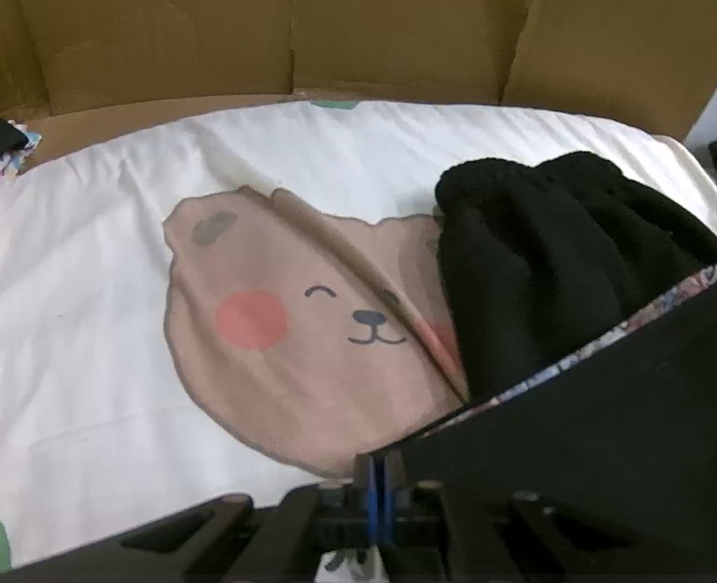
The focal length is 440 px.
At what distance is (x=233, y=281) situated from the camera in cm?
21.2

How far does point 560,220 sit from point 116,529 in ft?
0.82

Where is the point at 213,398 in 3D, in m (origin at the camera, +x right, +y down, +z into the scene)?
(-0.062, 0.044, 0.177)

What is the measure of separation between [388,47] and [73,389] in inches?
14.60

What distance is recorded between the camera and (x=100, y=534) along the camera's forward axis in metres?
0.14

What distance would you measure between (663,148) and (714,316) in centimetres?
24.7

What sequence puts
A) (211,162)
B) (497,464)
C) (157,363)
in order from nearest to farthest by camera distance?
1. (497,464)
2. (157,363)
3. (211,162)

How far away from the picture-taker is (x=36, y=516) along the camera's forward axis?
0.13 metres

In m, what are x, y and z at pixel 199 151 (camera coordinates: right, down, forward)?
(-0.107, -0.096, 0.273)

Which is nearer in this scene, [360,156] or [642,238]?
[642,238]

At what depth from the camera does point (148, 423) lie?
0.17 metres

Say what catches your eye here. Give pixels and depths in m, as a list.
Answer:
- bear sheet (80, 328): 0.189 m
- black garment (645, 417): 0.152 m

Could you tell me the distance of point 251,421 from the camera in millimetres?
172

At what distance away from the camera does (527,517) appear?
0.247 feet

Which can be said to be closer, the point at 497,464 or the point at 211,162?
the point at 497,464

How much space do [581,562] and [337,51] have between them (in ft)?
1.37

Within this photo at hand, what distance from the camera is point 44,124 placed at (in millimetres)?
366

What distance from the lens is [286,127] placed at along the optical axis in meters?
0.29
